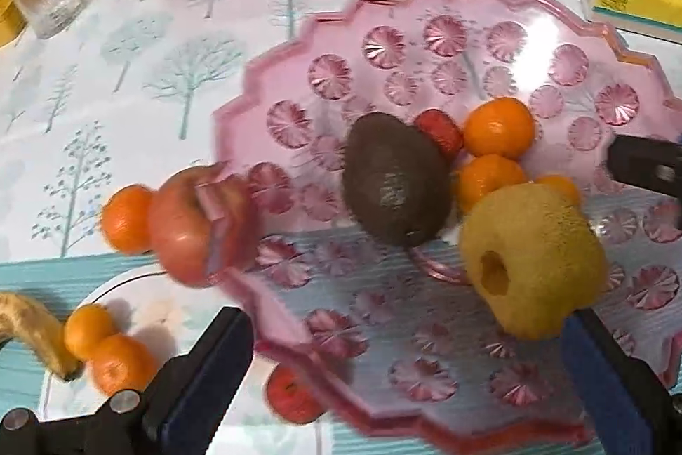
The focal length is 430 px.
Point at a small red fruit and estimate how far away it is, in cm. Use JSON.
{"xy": [292, 393], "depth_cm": 18.3}
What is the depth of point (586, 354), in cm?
9.3
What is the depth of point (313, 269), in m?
0.203
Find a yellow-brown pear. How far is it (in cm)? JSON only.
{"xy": [535, 260], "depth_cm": 16.3}
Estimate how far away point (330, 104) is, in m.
0.257
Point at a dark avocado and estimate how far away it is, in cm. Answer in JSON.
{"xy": [398, 179], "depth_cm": 21.0}
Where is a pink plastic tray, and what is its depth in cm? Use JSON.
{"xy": [545, 67], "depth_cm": 27.2}
